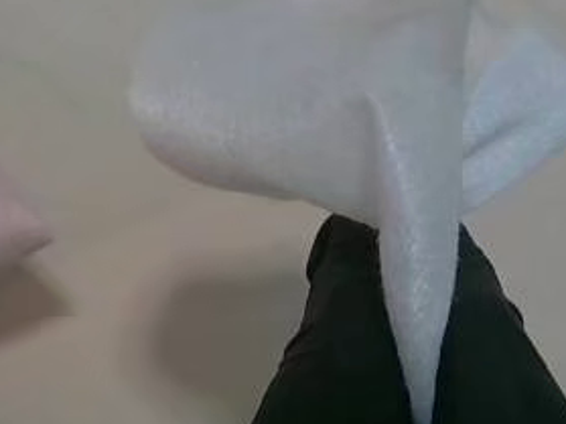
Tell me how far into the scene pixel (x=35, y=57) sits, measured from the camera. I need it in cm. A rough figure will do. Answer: 28
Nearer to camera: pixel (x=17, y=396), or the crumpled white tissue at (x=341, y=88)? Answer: crumpled white tissue at (x=341, y=88)
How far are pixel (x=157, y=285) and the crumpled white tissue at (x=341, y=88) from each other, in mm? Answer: 167
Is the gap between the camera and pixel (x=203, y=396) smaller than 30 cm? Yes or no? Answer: yes
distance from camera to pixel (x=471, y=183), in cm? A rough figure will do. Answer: 10
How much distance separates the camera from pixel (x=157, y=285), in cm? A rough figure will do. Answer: 24
